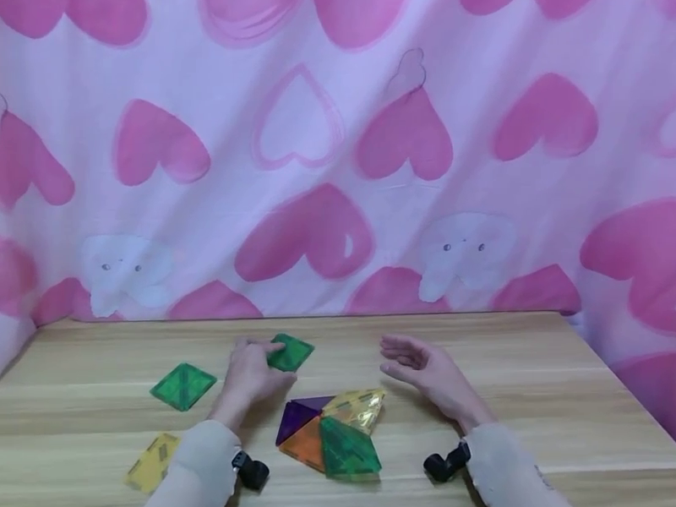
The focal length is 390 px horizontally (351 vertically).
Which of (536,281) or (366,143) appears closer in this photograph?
(366,143)

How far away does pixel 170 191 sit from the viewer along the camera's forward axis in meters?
0.60

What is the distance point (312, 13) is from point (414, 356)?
22.88 inches

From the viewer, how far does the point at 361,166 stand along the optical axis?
2.103 ft

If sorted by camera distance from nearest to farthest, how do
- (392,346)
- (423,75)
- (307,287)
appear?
(423,75) < (392,346) < (307,287)

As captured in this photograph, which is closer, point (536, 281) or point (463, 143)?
point (463, 143)

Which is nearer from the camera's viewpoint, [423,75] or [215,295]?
[423,75]

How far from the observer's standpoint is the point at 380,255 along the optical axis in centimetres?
72.2

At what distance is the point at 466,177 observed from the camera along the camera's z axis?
666 millimetres

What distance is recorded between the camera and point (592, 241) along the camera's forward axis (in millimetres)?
729

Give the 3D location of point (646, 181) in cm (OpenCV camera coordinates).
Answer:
(48.6, -12.7, 67.2)

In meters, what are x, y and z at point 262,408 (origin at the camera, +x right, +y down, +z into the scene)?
(-0.112, 0.253, 0.571)

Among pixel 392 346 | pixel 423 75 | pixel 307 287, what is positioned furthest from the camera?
pixel 307 287

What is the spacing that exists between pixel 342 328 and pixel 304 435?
25.6 cm

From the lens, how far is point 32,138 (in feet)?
1.71

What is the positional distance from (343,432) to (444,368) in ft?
0.59

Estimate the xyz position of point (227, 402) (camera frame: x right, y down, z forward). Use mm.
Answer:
(-139, 207, 481)

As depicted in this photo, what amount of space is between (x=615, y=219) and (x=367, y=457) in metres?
0.57

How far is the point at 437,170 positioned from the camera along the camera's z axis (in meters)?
0.65

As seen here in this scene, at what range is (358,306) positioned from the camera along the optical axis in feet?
2.52

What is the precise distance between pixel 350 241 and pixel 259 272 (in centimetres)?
17.3

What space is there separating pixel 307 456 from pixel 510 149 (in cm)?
58.5

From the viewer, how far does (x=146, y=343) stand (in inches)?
26.94
